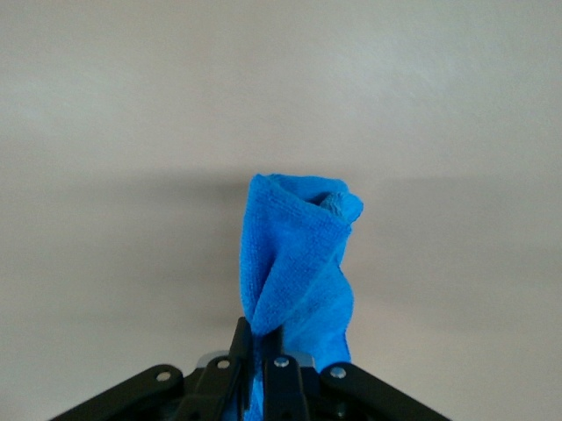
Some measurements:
[INFO] the spot at (131, 22) depth (from camera): 0.314 m
[INFO] the spot at (373, 22) distance from lens: 0.290 m
[INFO] depth of the spot at (46, 117): 0.348 m
